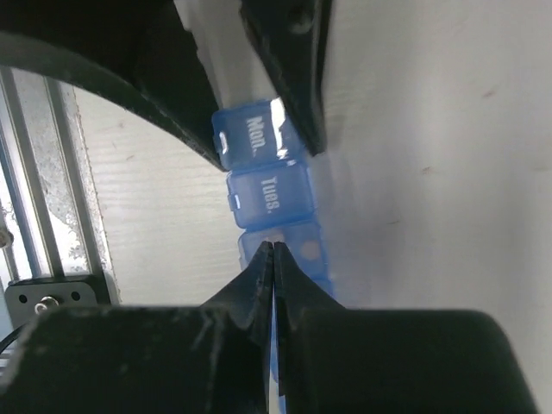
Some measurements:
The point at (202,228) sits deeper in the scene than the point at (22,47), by 10.7 cm.
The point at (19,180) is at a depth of 20.9 cm.
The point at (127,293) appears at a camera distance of 20.8 cm.
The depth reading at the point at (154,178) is 19.0 cm.
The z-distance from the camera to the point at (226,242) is 19.0 cm.
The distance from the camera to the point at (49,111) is 19.6 cm.
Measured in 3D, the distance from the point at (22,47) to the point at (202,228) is 12.1 cm.
